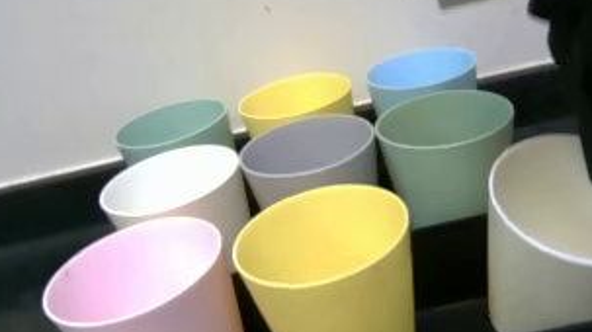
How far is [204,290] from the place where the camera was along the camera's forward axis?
265 mm

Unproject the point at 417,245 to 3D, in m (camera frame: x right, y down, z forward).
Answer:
(0.063, 0.041, 0.321)

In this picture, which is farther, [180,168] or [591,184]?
[180,168]

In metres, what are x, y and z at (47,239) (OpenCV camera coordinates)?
(-0.190, 0.059, 0.526)

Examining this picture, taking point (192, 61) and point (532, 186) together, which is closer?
point (532, 186)

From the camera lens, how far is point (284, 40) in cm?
47.8

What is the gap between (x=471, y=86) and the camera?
1.343 feet

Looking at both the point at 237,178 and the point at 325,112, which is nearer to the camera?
the point at 237,178

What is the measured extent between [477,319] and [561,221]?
7.4 centimetres

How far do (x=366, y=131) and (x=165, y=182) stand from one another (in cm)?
11.8

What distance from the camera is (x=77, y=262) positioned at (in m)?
0.30

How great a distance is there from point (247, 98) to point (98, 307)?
200mm

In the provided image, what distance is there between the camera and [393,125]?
0.37 metres

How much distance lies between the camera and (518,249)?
239mm

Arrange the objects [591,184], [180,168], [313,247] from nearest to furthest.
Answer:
[591,184], [313,247], [180,168]

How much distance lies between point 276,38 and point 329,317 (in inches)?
10.87

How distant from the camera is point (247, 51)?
481 mm

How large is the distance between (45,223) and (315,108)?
0.23 m

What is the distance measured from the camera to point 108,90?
0.49 m

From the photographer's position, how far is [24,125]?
0.50 meters

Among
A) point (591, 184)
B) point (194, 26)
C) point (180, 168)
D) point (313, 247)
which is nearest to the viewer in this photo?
point (591, 184)

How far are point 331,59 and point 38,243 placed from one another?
27.0 centimetres

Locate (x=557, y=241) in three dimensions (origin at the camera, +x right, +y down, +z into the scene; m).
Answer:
(0.121, 0.034, 0.276)
